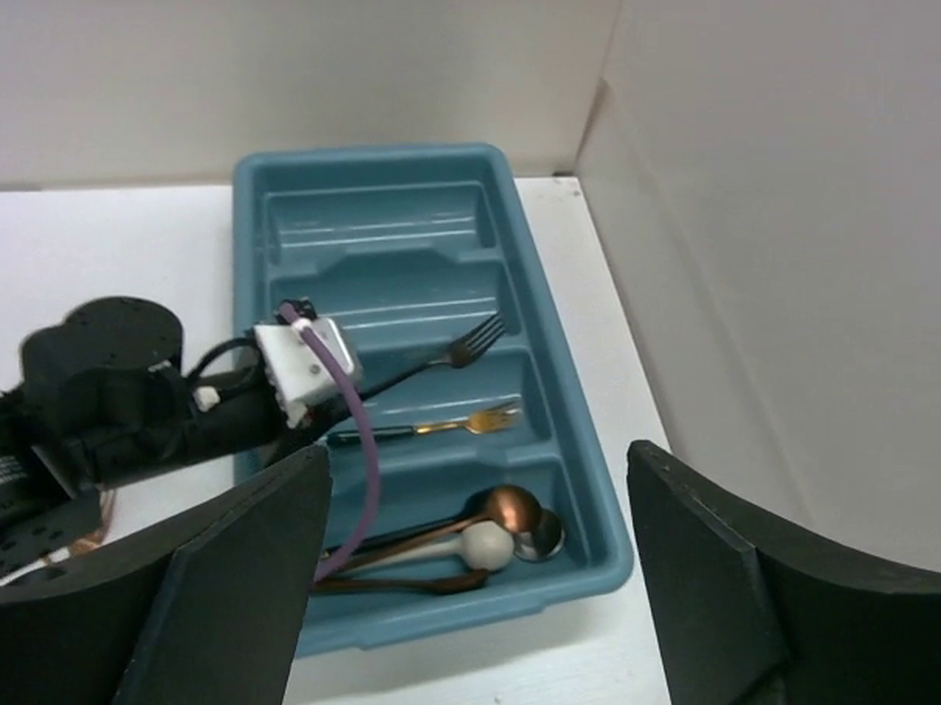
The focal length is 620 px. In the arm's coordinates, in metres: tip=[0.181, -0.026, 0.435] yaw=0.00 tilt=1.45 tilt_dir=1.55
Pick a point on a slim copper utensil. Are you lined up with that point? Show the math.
Slim copper utensil: pixel (473, 580)
Where the gripper would land if lowered straight down: (435, 679)
Gap right in the image ≈ 0.026 m
Gap up in the image ≈ 0.069 m
Image right, in the arm's axes = (cos(yaw), sin(yaw)) = (cos(0.00), sin(0.00)) = (1.000, 0.000)
Image up, in the arm's axes = (-sin(yaw), cos(yaw)) = (0.000, 1.000)
Move = gap right × image right + gap up × image up = 0.026 × (1.000, 0.000) + 0.069 × (0.000, 1.000) = (0.026, 0.069) m
New position = tip + move = (0.181, -0.026) + (0.026, 0.069) = (0.207, 0.043) m
Length of the move = √(0.026² + 0.069²) = 0.074 m
Lined up (within 0.02 m)? 0.074 ≥ 0.02, so no
